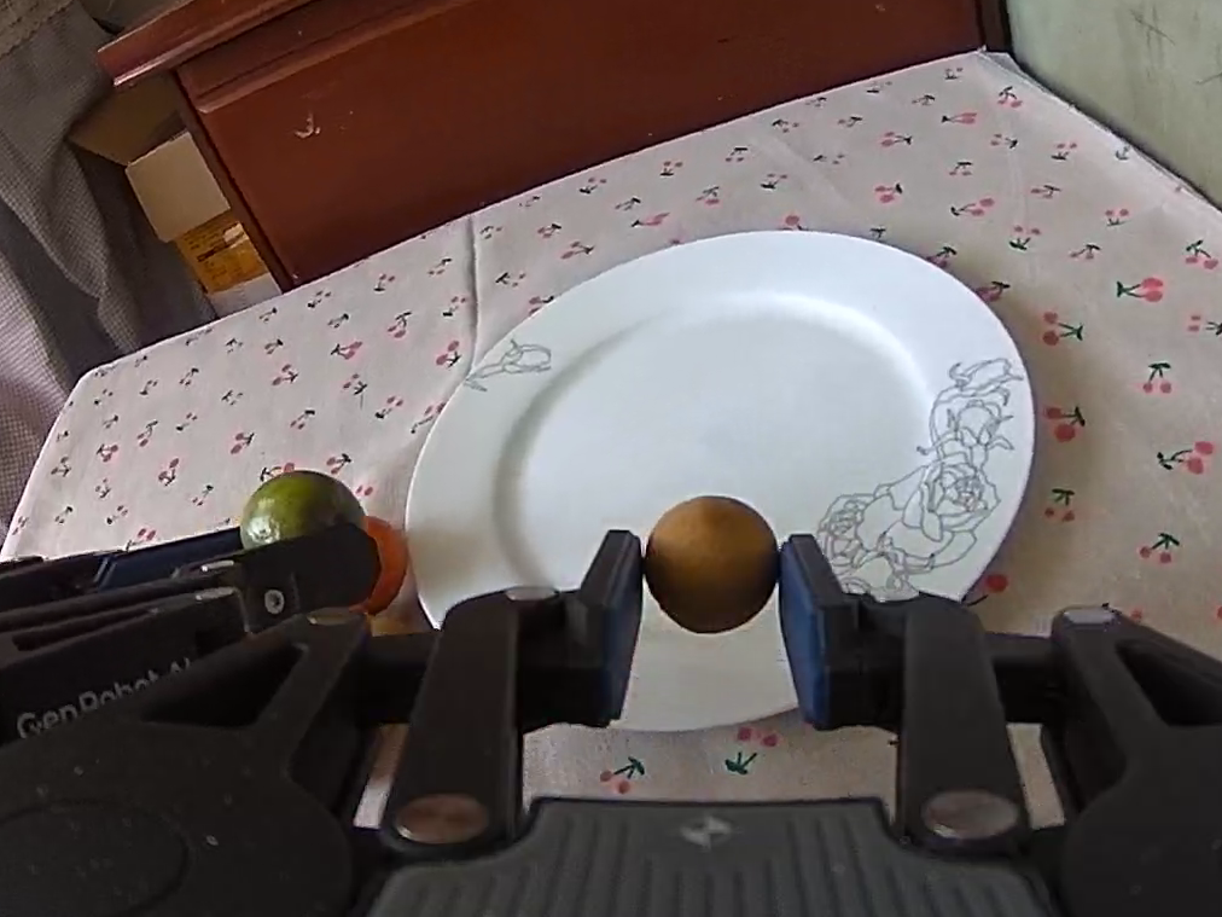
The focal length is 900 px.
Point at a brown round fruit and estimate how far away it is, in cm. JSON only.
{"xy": [713, 552], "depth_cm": 13.7}
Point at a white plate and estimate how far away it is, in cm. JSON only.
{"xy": [833, 383], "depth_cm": 29.6}
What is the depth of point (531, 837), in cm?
5.5
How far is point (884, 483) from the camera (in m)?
0.258
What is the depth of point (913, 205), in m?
0.366
